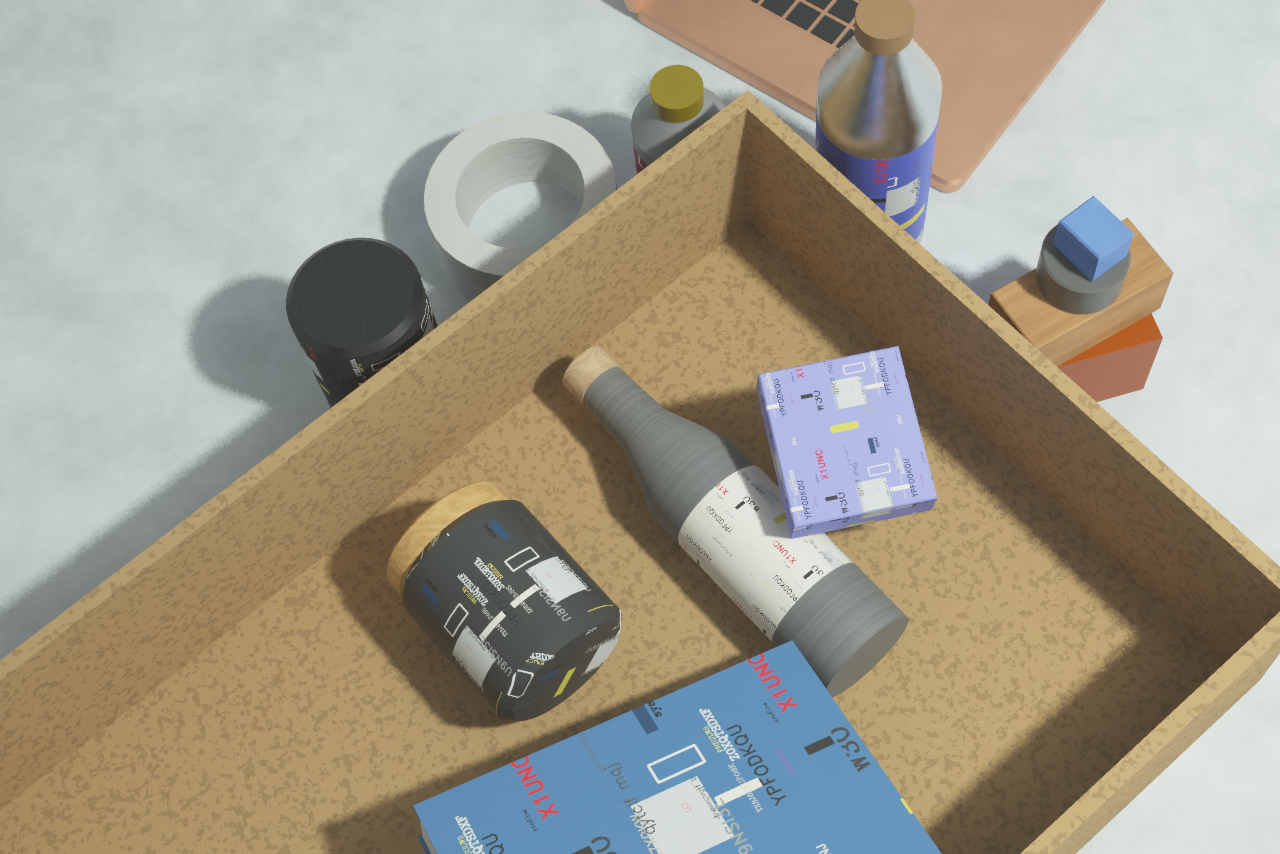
In the depth comparison of the point at (377, 228) and the can at (356, 311), the closer one is the can at (356, 311).
Relative to the camera, the block at (1093, 238) sits at a depth of 0.941 metres.
Comparing the point at (860, 154) and the point at (265, 98), the smaller distance from the camera belongs to the point at (860, 154).
